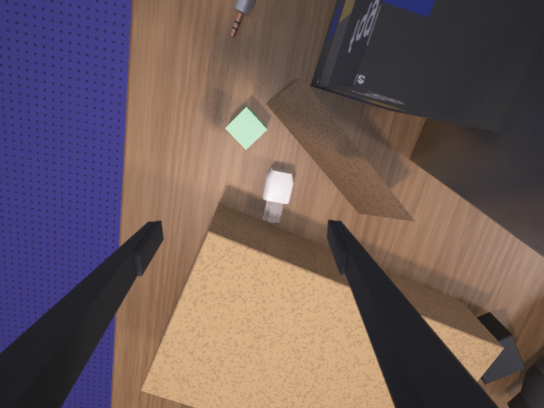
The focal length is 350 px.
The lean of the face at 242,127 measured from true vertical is 90 degrees.
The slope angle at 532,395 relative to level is 84 degrees.
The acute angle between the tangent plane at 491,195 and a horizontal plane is 78 degrees.
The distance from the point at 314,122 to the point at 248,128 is 4 cm.
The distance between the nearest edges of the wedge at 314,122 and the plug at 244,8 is 4 cm.
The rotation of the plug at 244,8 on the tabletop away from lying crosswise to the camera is 65 degrees.
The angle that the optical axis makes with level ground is 71 degrees.
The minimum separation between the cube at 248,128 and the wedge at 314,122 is 1 cm.
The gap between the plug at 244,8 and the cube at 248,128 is 4 cm.
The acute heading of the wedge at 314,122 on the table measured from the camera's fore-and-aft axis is 37 degrees.
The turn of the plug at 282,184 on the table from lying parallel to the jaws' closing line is 79 degrees.
